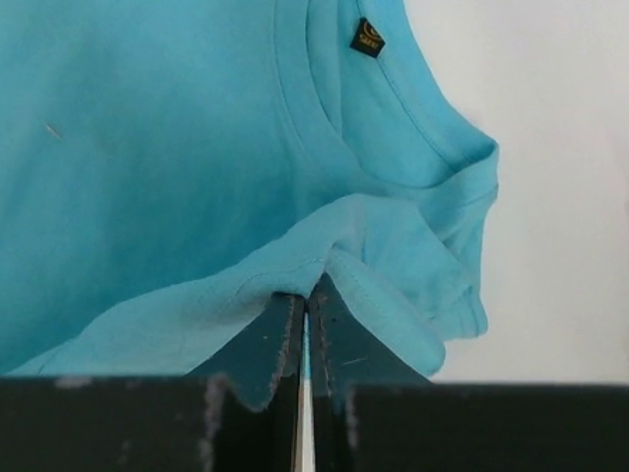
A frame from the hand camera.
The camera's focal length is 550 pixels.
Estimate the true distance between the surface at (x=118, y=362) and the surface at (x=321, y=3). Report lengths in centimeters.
18.7
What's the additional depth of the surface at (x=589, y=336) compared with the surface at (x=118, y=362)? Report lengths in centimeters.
8.7
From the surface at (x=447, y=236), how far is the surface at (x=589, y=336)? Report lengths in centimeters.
11.0
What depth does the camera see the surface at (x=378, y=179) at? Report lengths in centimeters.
27.4
